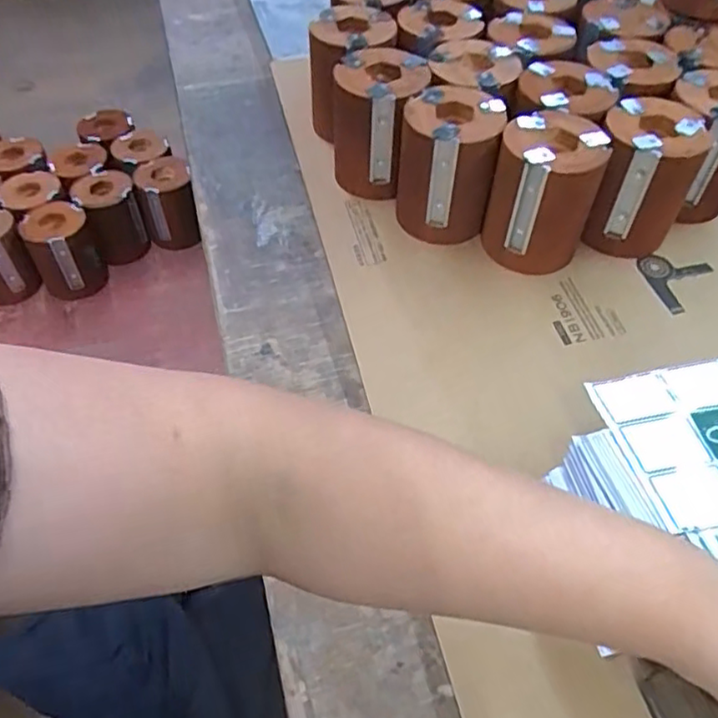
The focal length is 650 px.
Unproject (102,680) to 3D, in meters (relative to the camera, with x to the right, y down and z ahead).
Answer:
(-0.152, 0.190, 0.383)

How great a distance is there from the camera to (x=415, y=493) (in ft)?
0.764

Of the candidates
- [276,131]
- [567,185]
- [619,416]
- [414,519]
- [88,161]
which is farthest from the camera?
[88,161]

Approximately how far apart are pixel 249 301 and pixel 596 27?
41.5 cm

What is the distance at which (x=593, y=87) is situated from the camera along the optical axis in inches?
21.13

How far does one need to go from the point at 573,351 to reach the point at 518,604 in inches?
11.13

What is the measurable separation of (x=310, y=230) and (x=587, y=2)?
1.198 feet

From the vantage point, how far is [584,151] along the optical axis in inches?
18.81

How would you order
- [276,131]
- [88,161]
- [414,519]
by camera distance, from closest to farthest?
1. [414,519]
2. [276,131]
3. [88,161]

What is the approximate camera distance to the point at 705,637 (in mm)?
244

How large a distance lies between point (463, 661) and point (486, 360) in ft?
0.723

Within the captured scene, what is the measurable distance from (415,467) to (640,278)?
384mm

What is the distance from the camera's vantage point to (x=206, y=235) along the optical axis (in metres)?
0.577

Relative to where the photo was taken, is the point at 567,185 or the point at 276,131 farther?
the point at 276,131

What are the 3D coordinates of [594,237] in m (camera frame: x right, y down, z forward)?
(0.196, -0.102, 0.542)

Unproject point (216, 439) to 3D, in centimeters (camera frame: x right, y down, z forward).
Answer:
(-4.7, 2.7, 21.3)

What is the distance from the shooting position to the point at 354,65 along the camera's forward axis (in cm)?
54.7

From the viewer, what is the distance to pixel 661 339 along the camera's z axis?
496 mm

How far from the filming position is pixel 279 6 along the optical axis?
2.889ft

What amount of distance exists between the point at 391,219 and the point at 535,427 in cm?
23.1

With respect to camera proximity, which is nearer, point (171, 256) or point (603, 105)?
point (603, 105)

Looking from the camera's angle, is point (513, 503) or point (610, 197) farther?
point (610, 197)

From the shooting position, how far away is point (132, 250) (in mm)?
880
